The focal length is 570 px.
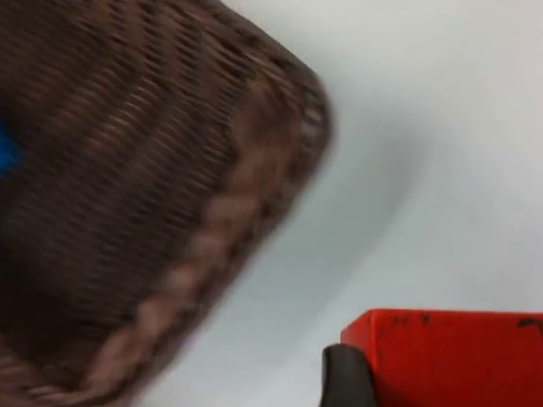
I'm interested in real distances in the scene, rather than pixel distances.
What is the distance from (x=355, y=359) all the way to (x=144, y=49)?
0.252 metres

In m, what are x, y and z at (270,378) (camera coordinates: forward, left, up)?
(0.300, 0.001, -0.092)

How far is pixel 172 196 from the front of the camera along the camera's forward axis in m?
0.306

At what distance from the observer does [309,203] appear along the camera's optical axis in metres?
0.323

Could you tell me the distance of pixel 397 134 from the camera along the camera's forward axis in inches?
13.17

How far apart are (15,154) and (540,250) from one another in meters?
0.288

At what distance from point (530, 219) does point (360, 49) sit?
5.39 inches

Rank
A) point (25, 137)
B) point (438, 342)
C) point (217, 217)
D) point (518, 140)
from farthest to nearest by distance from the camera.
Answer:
point (518, 140)
point (25, 137)
point (217, 217)
point (438, 342)

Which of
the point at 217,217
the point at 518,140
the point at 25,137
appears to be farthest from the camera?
the point at 518,140

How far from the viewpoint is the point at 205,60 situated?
290 mm

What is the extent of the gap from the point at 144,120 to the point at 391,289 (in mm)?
164

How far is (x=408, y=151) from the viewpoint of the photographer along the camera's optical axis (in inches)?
13.08

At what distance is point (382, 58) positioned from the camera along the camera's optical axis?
34.5 cm

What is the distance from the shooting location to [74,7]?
32.8 centimetres

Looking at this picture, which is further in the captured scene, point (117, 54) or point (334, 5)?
point (334, 5)

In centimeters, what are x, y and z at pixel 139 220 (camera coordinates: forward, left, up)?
(30.2, 6.9, -0.9)

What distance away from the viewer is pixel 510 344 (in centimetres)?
11.0

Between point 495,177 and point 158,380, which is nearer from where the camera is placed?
point 158,380

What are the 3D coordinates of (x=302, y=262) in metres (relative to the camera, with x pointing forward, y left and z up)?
(0.316, -0.017, -0.033)

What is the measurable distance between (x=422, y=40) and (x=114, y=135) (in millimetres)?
188

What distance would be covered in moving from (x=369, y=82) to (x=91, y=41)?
0.523ft

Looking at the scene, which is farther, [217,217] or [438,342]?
[217,217]

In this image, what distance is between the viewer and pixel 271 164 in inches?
10.64
